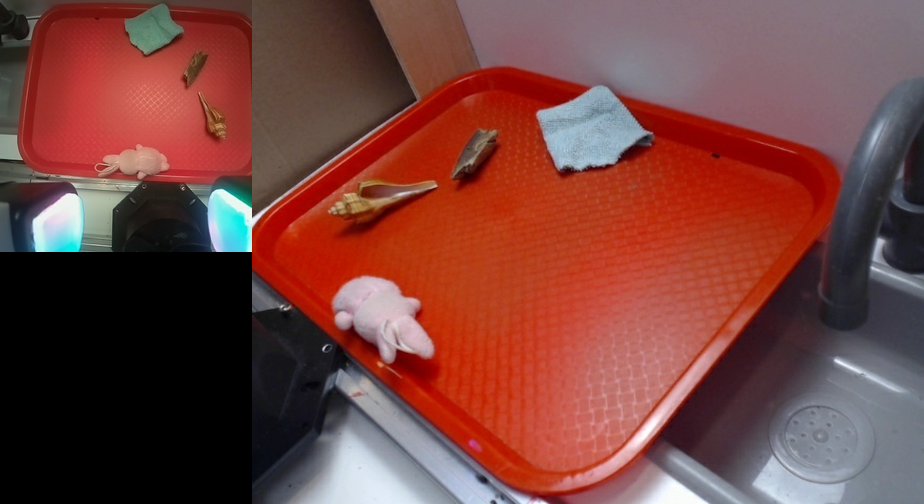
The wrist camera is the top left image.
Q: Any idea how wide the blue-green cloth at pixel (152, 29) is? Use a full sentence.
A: The estimated width of the blue-green cloth at pixel (152, 29) is 8.1 cm.
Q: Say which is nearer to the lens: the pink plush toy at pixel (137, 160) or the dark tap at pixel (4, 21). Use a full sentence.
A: In the depth comparison of the pink plush toy at pixel (137, 160) and the dark tap at pixel (4, 21), the closer one is the pink plush toy.
